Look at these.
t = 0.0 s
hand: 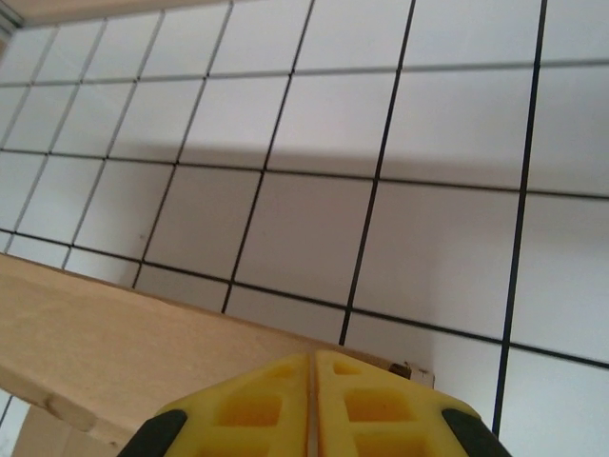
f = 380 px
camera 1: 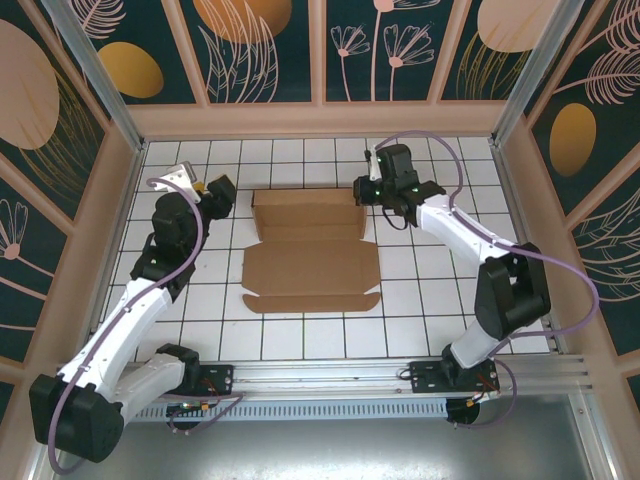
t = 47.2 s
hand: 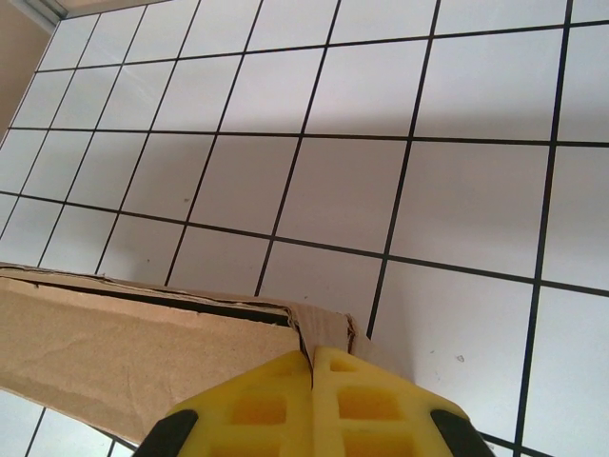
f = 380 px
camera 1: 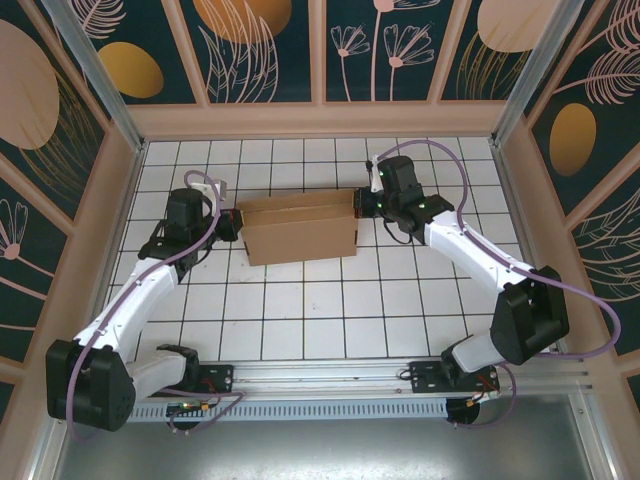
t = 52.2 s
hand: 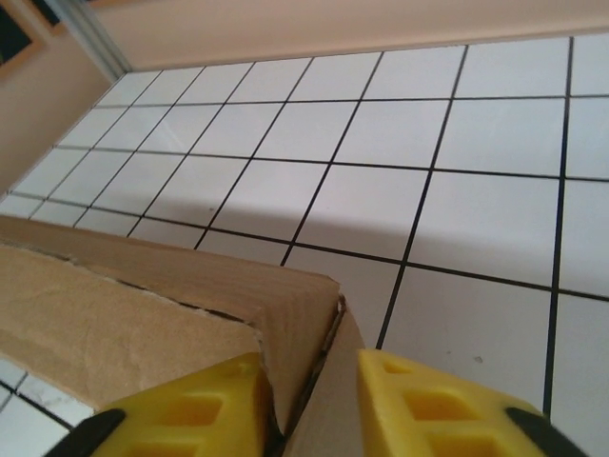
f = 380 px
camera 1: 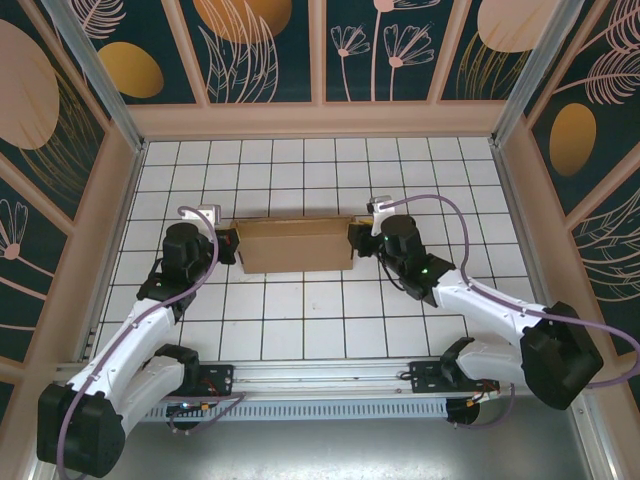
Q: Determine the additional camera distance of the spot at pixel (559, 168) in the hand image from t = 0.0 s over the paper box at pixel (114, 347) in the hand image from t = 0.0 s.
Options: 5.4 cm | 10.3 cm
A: 10.3 cm
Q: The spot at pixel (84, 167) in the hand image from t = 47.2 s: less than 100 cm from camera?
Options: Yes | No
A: Yes
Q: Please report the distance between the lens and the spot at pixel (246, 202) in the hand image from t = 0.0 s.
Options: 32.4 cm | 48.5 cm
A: 32.4 cm
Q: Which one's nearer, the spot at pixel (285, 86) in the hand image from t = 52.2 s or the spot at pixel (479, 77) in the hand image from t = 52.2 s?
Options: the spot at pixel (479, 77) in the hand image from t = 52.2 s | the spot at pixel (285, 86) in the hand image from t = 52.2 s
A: the spot at pixel (479, 77) in the hand image from t = 52.2 s
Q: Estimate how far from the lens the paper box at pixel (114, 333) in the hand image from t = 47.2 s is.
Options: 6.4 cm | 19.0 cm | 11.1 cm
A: 19.0 cm
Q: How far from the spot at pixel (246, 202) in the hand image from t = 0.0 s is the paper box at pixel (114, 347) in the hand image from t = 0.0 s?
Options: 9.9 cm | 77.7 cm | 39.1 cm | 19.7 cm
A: 19.7 cm
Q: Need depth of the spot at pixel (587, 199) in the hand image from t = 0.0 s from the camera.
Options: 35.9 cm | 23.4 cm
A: 23.4 cm
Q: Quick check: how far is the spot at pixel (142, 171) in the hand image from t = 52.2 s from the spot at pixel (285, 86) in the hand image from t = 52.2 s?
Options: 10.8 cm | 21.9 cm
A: 21.9 cm
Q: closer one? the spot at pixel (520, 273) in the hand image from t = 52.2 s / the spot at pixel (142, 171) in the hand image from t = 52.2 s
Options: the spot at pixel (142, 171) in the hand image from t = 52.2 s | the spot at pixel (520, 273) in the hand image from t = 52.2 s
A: the spot at pixel (520, 273) in the hand image from t = 52.2 s
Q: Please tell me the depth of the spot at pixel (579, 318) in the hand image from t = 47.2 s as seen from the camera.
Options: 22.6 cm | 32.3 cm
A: 22.6 cm
